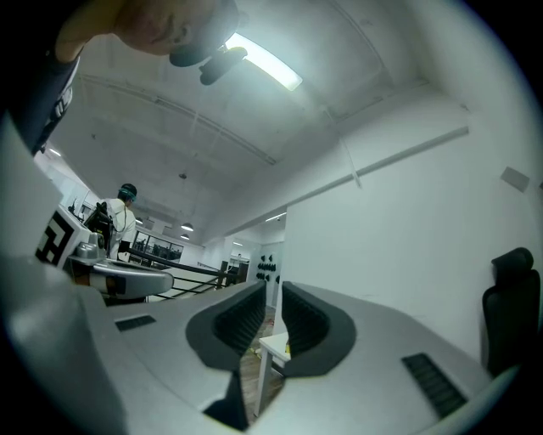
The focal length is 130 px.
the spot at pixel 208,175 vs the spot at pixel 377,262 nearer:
the spot at pixel 377,262
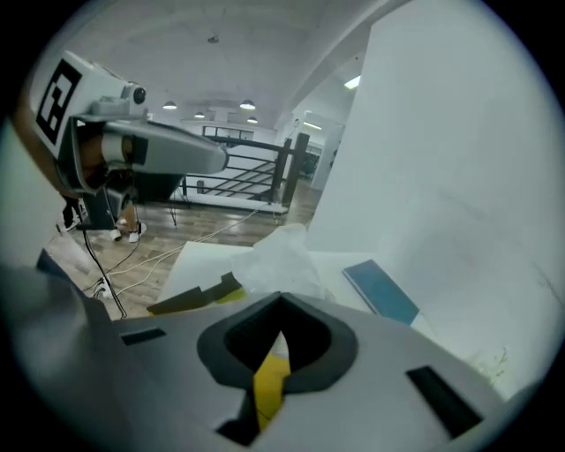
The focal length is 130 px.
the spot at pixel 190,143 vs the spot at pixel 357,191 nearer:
the spot at pixel 190,143
